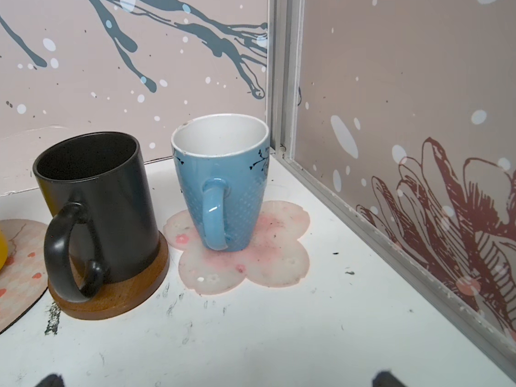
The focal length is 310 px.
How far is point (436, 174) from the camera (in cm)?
28.3
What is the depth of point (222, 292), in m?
0.264
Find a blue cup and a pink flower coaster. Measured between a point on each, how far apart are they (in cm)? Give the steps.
Blue cup: pixel (221, 144), depth ≈ 29.2 cm
Pink flower coaster: pixel (273, 260), depth ≈ 28.6 cm
Gap in the image plane ≈ 11.3 cm
Depth gap = 29.2 - 28.6 = 0.6 cm
Total distance = sqrt(gap in the image plane^2 + depth gap^2) = sqrt(11.3^2 + 0.6^2) = 11.3 cm
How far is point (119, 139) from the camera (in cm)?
26.5
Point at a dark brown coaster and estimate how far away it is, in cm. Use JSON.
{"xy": [120, 297], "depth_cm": 25.4}
